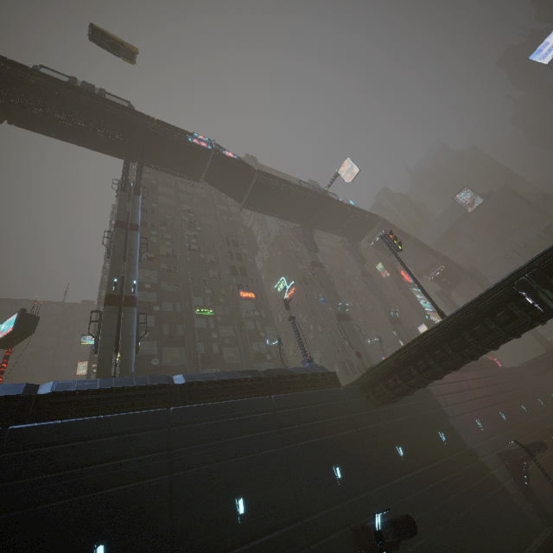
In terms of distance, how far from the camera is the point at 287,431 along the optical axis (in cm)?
1592

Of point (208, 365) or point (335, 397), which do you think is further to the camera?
point (208, 365)

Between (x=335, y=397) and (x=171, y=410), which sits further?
(x=335, y=397)

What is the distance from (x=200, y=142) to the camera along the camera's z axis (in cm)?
3164

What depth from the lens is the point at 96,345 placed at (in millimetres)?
18469

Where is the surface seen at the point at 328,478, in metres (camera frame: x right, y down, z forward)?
(2.93, 11.31, 15.50)

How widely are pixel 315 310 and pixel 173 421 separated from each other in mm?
29729

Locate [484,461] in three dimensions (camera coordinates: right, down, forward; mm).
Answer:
(16769, 14956, 22312)

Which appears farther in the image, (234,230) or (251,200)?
(234,230)

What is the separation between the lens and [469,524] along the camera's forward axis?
17.7m

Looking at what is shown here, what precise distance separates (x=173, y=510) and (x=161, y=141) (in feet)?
109

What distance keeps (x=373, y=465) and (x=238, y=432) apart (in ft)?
30.6

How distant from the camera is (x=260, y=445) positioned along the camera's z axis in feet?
48.2

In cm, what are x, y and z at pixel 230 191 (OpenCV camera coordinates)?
(-615, -1132, 3678)

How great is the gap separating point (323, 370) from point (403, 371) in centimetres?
565

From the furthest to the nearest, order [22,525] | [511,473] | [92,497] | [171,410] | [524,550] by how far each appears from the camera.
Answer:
[511,473]
[524,550]
[171,410]
[92,497]
[22,525]

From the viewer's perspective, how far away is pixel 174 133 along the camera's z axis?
3161cm

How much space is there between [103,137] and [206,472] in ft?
109

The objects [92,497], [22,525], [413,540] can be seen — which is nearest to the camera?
[22,525]

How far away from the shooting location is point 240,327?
3322 cm

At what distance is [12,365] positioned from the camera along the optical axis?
58.2 meters

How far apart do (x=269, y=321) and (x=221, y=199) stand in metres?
25.3

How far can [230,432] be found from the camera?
14.4 meters
